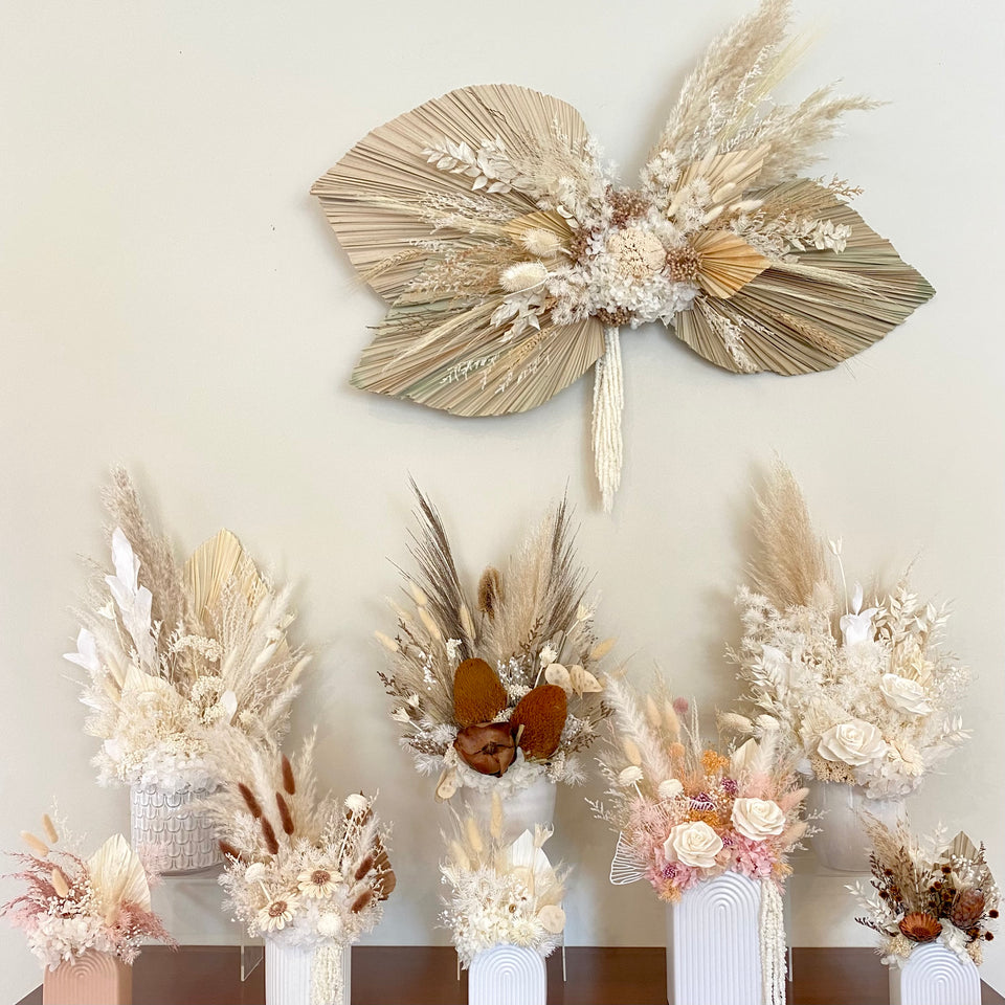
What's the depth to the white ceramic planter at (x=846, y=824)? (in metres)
2.05
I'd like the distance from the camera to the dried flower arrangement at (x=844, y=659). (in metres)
2.07
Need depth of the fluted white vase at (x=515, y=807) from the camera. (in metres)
2.06
